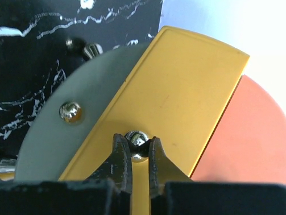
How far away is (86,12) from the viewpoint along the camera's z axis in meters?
0.247

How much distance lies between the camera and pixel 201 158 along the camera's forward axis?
167 mm

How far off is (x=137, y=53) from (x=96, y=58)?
0.043 meters

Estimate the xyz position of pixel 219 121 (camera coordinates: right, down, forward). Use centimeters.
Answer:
(5.8, 1.1, 16.7)

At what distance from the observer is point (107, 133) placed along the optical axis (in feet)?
0.536

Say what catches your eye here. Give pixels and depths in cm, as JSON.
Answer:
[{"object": "small chrome knob", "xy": [137, 140], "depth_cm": 14.6}]

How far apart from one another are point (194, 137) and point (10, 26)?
170mm

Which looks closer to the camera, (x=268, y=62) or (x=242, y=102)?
(x=242, y=102)

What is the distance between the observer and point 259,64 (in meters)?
0.355

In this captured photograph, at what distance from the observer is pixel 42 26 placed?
8.14 inches

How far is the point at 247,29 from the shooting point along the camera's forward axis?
0.340 metres

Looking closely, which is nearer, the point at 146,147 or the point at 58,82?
the point at 146,147

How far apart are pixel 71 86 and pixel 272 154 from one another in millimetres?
184

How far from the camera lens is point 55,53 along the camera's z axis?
0.767 feet

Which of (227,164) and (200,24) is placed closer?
(227,164)

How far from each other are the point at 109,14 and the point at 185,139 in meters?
0.201

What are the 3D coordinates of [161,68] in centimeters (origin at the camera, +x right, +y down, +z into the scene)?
(1.5, -3.2, 18.3)

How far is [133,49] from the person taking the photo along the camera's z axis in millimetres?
221
